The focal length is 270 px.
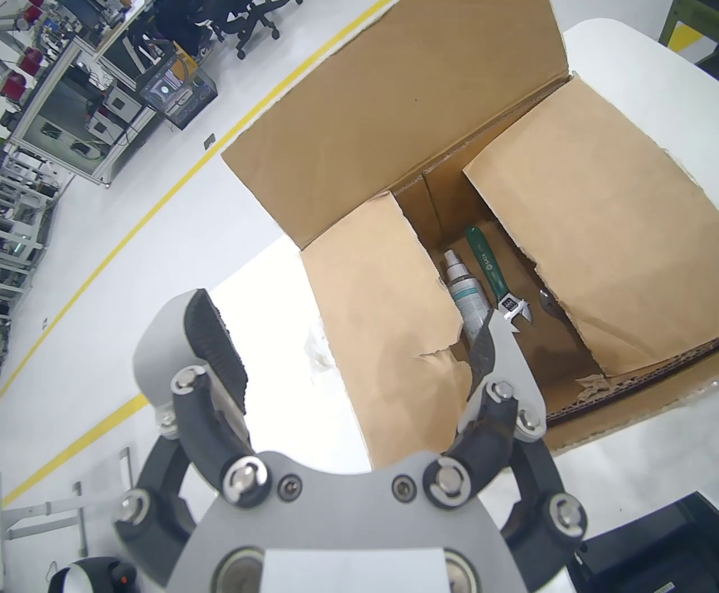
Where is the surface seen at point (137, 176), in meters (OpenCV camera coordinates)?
(-2.002, -1.159, 2.405)

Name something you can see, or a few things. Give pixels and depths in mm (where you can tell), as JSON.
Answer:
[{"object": "wrench", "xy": [493, 268], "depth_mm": 324}, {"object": "spray bottle", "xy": [467, 290]}]

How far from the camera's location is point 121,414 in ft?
5.44

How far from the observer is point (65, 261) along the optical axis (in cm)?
278.0

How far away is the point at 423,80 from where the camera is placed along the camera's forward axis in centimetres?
20.6

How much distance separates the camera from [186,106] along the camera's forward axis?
6.904 feet

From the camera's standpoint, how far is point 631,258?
0.17 m

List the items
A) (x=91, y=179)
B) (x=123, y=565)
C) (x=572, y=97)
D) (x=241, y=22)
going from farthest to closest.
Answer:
(x=91, y=179) > (x=241, y=22) > (x=123, y=565) > (x=572, y=97)

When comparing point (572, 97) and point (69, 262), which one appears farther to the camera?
point (69, 262)

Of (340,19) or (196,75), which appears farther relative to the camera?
(196,75)

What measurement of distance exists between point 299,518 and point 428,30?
28.9 cm

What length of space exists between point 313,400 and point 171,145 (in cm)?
280.3

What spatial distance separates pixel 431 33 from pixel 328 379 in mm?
415

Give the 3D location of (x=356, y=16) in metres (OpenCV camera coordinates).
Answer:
(0.033, -1.809, 1.595)

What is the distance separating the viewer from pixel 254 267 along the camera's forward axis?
1.849 feet

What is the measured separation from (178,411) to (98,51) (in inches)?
115.73

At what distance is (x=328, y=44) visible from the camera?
163.8cm

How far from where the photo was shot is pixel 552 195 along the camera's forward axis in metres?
0.20
